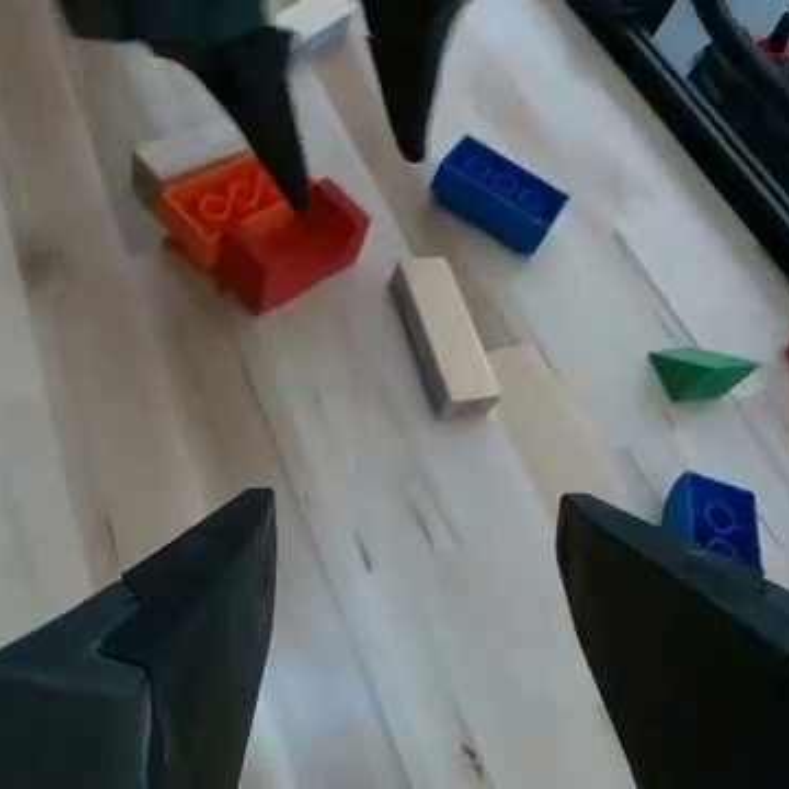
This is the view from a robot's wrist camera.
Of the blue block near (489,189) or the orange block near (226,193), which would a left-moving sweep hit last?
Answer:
the orange block
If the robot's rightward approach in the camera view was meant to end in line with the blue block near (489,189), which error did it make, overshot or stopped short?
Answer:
stopped short
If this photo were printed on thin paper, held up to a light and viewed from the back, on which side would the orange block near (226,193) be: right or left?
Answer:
right
